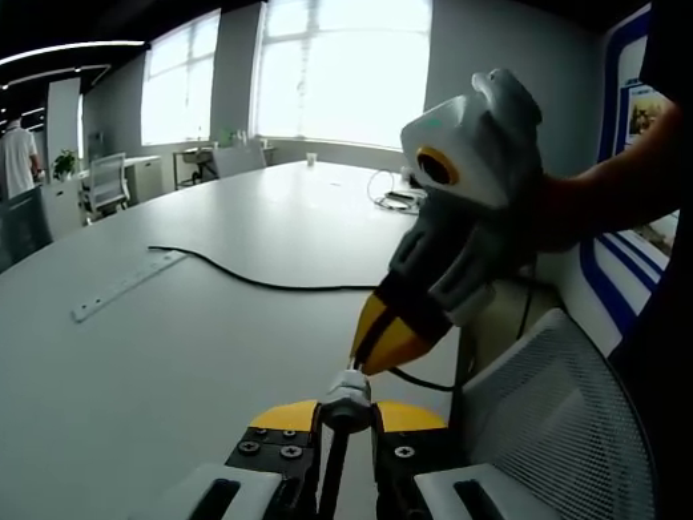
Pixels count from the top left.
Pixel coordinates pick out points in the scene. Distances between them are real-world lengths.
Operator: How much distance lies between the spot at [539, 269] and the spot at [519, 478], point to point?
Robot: 2.61 m
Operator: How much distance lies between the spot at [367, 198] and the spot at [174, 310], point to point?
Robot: 0.89 m
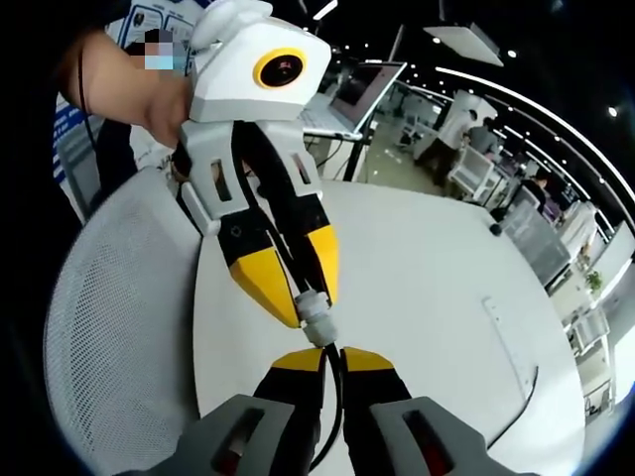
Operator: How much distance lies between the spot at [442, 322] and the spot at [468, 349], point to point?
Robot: 0.08 m
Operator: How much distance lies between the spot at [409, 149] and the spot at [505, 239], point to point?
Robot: 3.75 m
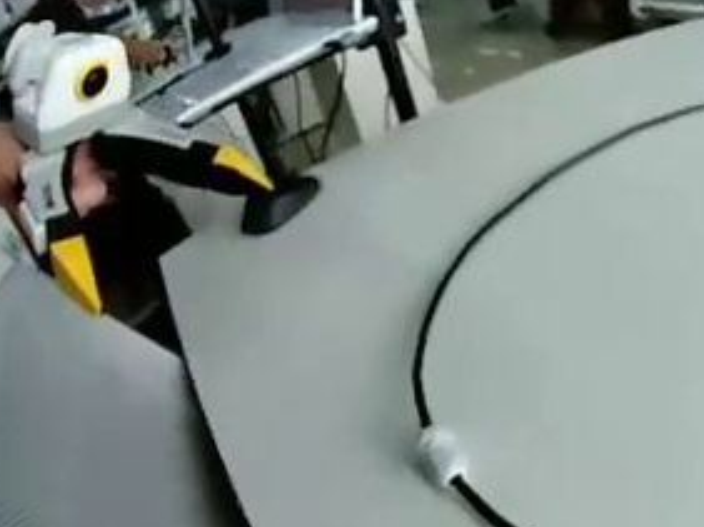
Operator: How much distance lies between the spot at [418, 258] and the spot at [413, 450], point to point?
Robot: 0.19 m
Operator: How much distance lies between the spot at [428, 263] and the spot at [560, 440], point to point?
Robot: 0.20 m
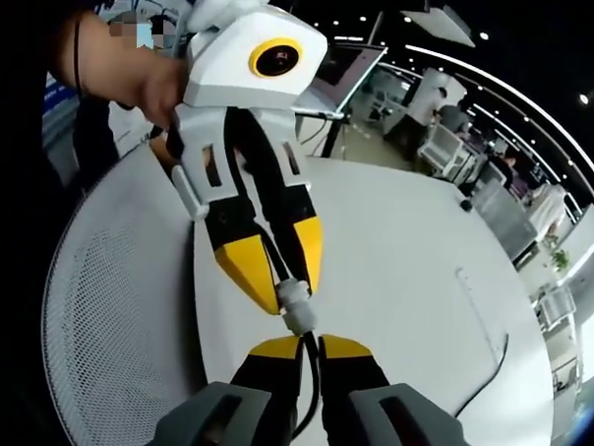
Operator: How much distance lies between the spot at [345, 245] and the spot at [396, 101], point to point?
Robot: 4.73 m
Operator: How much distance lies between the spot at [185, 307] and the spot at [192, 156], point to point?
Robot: 0.23 m
